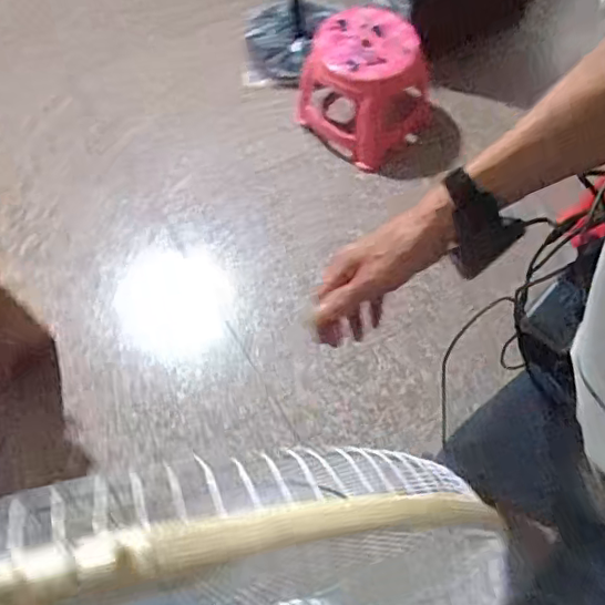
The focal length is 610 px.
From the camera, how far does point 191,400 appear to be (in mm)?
1397

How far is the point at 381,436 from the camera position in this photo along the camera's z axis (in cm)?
133.6

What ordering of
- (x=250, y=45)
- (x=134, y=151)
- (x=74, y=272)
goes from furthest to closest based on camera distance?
(x=250, y=45) > (x=134, y=151) > (x=74, y=272)

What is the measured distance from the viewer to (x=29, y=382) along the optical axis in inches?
55.76

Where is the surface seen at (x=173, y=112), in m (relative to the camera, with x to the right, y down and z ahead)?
(-0.359, -0.532, 1.793)

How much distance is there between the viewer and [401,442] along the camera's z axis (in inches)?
51.83

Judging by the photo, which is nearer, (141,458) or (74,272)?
(141,458)

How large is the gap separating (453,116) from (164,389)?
1.089 m

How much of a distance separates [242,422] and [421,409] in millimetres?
406

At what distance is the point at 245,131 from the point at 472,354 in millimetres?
857

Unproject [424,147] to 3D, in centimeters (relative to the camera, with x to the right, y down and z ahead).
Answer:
(34.8, -43.4, 173.3)

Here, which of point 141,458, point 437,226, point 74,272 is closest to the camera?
point 437,226

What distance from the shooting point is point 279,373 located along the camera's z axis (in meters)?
1.421

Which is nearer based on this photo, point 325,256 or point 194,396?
point 194,396

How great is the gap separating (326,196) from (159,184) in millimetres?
432

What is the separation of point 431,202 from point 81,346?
1.113m

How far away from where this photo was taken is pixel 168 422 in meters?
1.361

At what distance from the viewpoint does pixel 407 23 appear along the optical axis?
1.536 m

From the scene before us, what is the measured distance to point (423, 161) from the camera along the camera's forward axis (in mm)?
1739

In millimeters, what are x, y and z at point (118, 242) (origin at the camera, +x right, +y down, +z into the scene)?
(-443, -144, 1536)

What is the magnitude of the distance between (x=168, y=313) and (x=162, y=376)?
0.760 feet

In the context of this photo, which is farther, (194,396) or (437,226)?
(194,396)

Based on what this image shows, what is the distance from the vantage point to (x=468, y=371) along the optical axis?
1356mm
